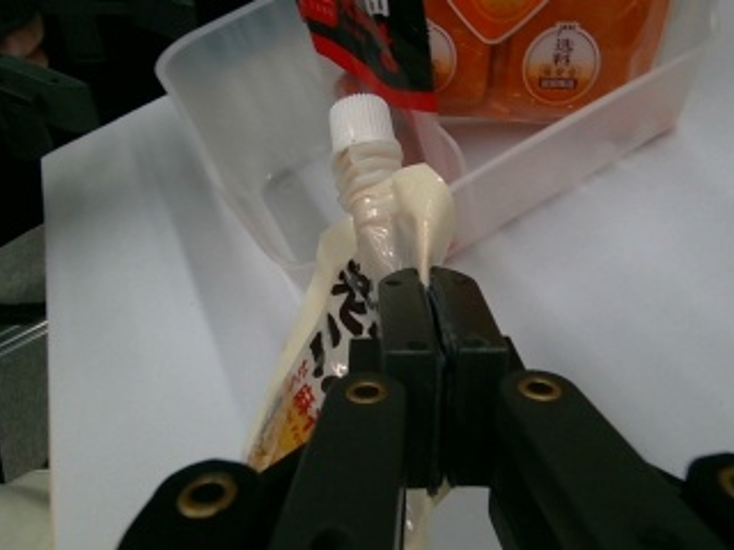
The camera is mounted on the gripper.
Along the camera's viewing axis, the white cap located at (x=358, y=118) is 17 cm out.
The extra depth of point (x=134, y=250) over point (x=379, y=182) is 15 cm.
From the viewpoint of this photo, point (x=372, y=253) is 15 cm away.
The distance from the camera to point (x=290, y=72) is 28 cm.
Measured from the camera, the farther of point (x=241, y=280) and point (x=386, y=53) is point (x=241, y=280).
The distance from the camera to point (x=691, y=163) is 24 cm.
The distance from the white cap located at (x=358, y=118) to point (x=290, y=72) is 13 cm.
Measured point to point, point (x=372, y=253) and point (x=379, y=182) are 3 cm apart.
